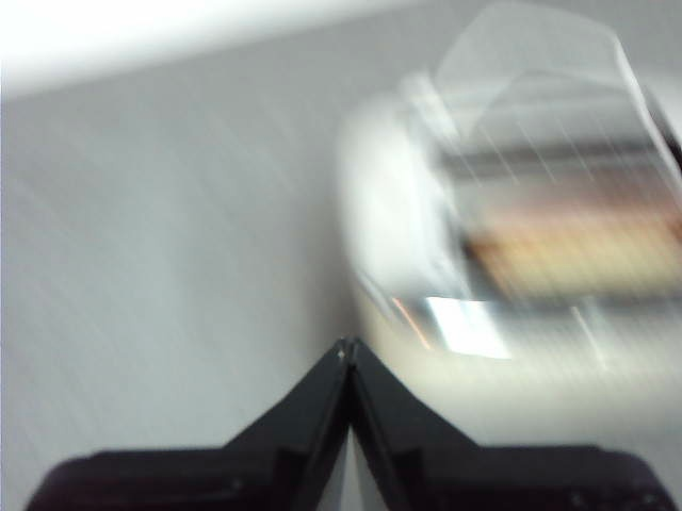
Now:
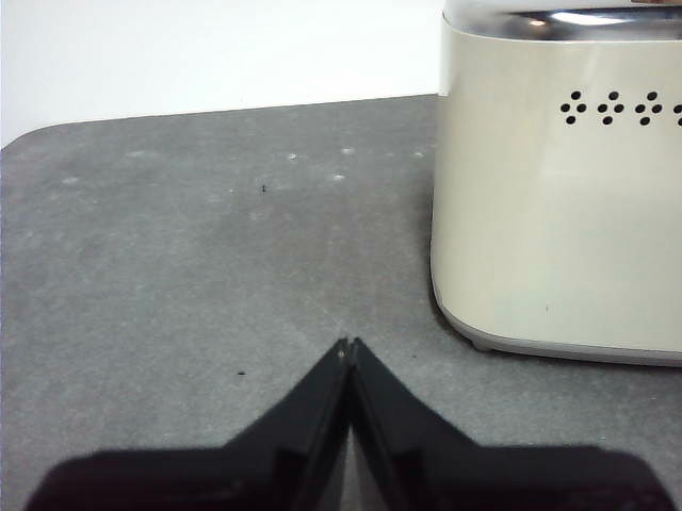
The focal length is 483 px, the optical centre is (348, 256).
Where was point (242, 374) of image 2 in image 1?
hidden
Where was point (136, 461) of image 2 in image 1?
on the gripper
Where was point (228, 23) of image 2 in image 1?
[170, 20]
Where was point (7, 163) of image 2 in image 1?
out of view
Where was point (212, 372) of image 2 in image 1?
hidden
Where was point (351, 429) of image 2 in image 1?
on the gripper
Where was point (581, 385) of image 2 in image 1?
hidden
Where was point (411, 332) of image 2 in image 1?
hidden
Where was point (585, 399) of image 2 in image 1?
hidden
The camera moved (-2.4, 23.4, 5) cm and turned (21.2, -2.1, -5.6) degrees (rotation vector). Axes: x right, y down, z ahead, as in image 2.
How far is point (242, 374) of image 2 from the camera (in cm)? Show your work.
Same point in image 1: hidden, so can't triangulate
Depth ≈ 27.7 cm
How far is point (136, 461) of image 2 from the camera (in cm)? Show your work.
Same point in image 1: it moves with the camera, so can't triangulate
Depth ≈ 5.6 cm
